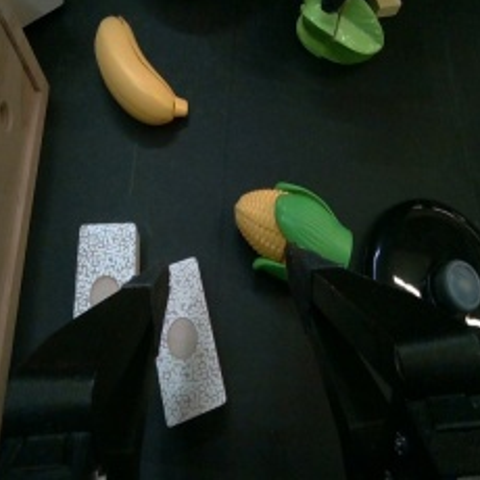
Question: Determine the physical width of the banana near (134, 72). (in mm) No need to be exact. Just the number.
Answer: 27

